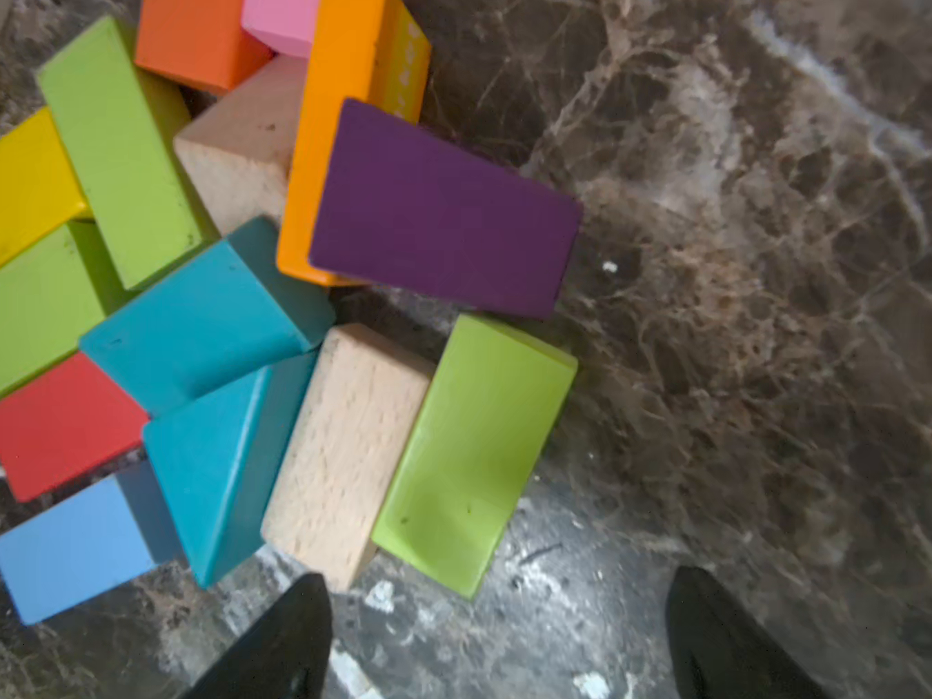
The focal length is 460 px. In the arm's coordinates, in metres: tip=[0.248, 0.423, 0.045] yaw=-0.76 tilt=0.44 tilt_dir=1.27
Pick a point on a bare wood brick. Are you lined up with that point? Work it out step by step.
Bare wood brick: pixel (344, 449)
Going straight down, the gripper lands at: (528, 522)
Error right in the image ≈ -0.045 m
Error up in the image ≈ 0.020 m
Image right, in the arm's axes = (cos(yaw), sin(yaw)) = (cos(-0.76), sin(-0.76)) = (0.725, -0.689)
Image up, in the arm's axes = (-sin(yaw), cos(yaw)) = (0.689, 0.725)
Move = error right · image right + error up · image up = -0.045 · (0.725, -0.689) + 0.020 · (0.689, 0.725) = (-0.019, 0.046) m
New position = tip + move = (0.248, 0.423) + (-0.019, 0.046) = (0.229, 0.469) m
Length of the move = √((-0.019)² + 0.046²) = 0.050 m
Lined up (within 0.02 m)? 0.050 ≥ 0.02, so no
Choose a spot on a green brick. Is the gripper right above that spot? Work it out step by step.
Green brick: pixel (472, 453)
Going straight down, the gripper lands at: (528, 522)
Error right in the image ≈ -0.011 m
Error up in the image ≈ 0.022 m
Image right, in the arm's axes = (cos(yaw), sin(yaw)) = (cos(-0.76), sin(-0.76)) = (0.725, -0.689)
Image up, in the arm's axes = (-sin(yaw), cos(yaw)) = (0.689, 0.725)
Move = error right · image right + error up · image up = -0.011 · (0.725, -0.689) + 0.022 · (0.689, 0.725) = (0.007, 0.024) m
New position = tip + move = (0.248, 0.423) + (0.007, 0.024) = (0.255, 0.447) m
Length of the move = √(0.007² + 0.024²) = 0.025 m
Lined up (within 0.02 m)? 0.025 ≥ 0.02, so no
